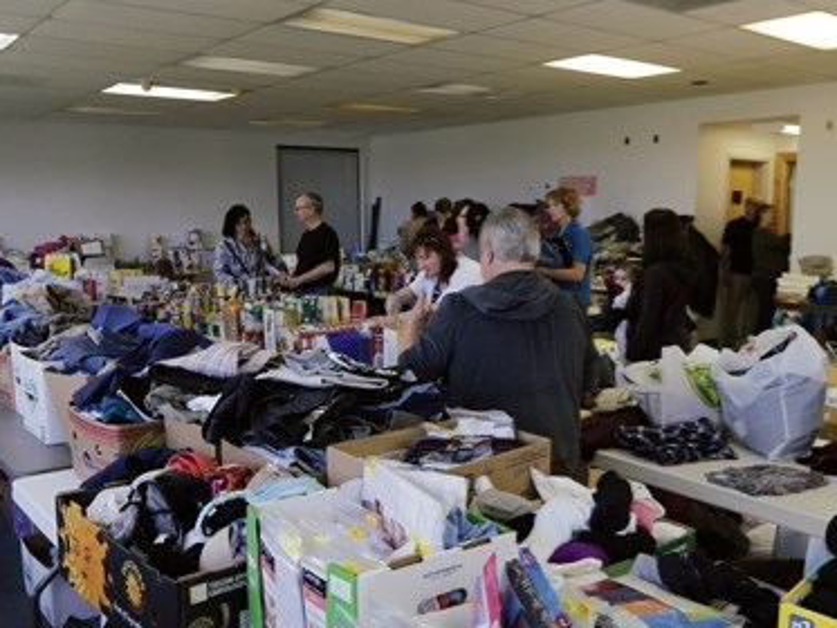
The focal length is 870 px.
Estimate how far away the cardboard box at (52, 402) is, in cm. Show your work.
Edge pixels: (49, 361), (49, 445)
True size ~ 30.2 cm
Size in pixels = 445 - 361 = 84 px
Distance = focal length * true size / size in pixels = 870 * 30.2 / 84 = 312.8 cm
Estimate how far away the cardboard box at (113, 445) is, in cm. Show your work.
Edge pixels: (69, 442), (164, 442)
True size ~ 27.4 cm
Size in pixels = 164 - 69 = 95 px
Distance = focal length * true size / size in pixels = 870 * 27.4 / 95 = 250.9 cm
